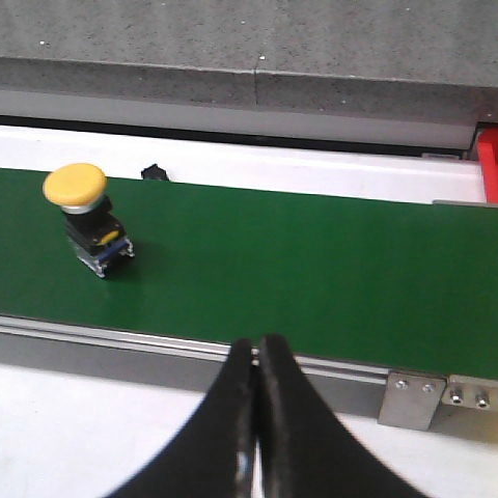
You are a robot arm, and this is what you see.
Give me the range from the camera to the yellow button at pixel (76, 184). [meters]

Approximately 0.313 meters.

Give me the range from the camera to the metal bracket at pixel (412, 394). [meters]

Approximately 0.311 meters.

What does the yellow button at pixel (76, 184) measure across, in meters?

Approximately 0.037 meters.

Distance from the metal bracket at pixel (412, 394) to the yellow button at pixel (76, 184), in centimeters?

Approximately 24.1 centimeters.

